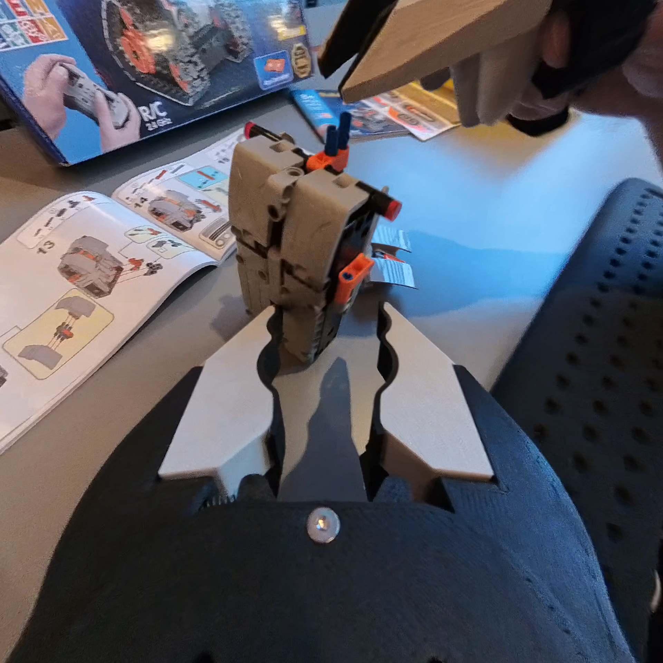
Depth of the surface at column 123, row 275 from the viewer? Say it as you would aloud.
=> One hundred ninety-three millimetres
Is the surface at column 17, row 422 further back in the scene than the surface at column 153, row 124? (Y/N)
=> N
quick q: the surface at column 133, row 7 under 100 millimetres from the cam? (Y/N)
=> N
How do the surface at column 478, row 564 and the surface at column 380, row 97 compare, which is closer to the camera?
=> The surface at column 478, row 564
